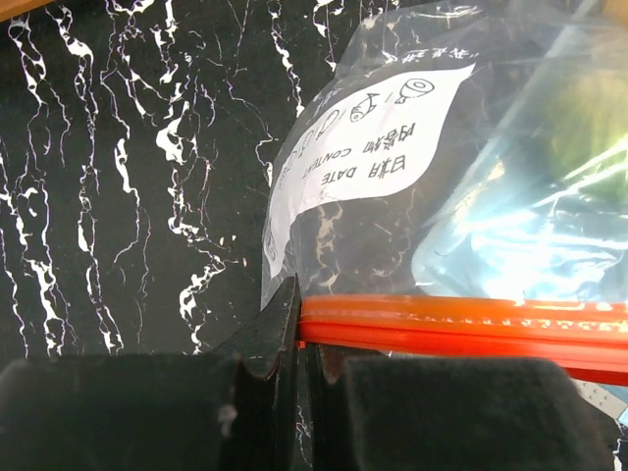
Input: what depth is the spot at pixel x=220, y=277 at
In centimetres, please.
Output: 34.6 cm.
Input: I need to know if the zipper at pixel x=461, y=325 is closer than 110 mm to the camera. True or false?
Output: True.
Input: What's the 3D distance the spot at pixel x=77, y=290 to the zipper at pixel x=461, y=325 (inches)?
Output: 15.9 in.
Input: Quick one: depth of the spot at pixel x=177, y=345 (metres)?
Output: 0.354 m.
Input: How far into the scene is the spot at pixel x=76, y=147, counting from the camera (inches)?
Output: 14.8 in.
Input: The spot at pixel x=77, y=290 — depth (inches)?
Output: 14.7 in.
